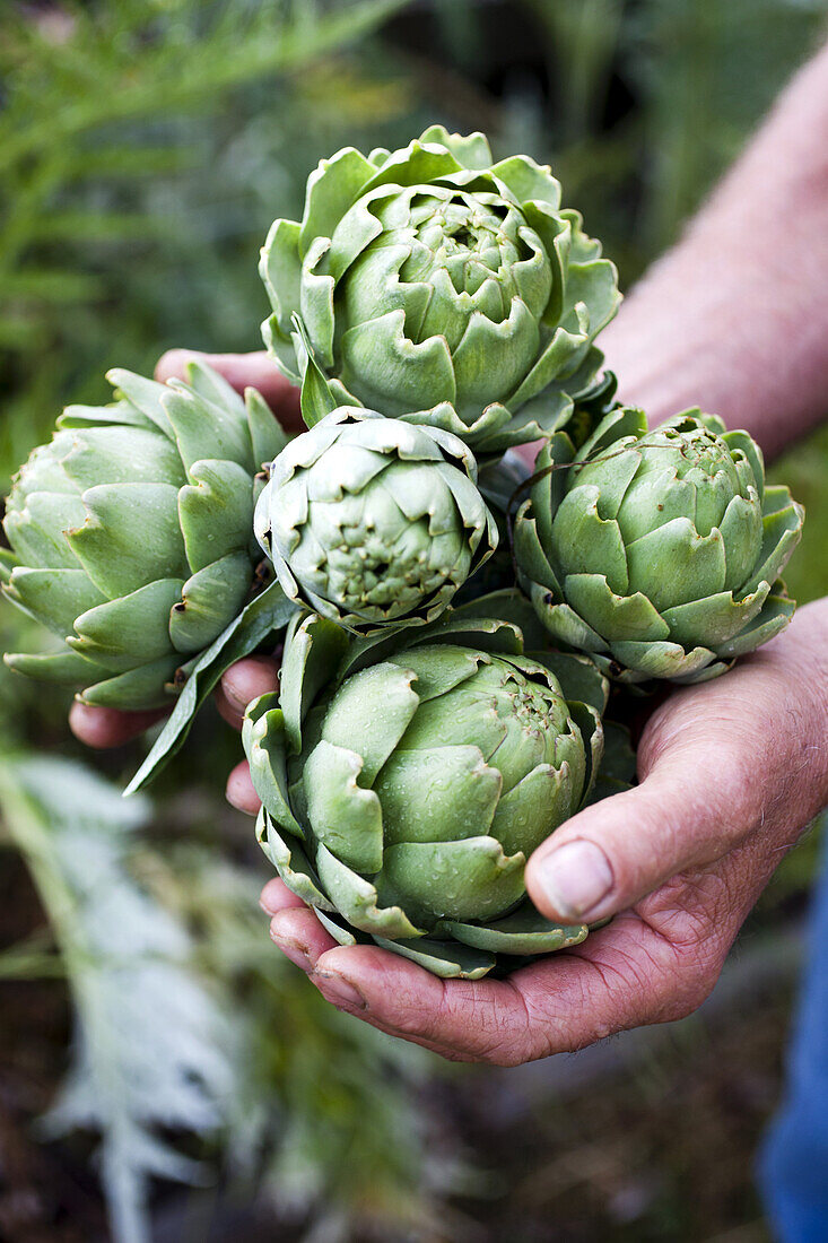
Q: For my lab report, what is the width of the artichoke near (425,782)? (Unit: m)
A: 0.083 m.
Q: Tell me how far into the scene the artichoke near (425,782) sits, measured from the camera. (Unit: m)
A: 0.362 m.
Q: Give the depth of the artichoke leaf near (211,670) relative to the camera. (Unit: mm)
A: 401 mm.
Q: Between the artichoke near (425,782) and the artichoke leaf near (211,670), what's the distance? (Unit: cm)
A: 7.4 cm.
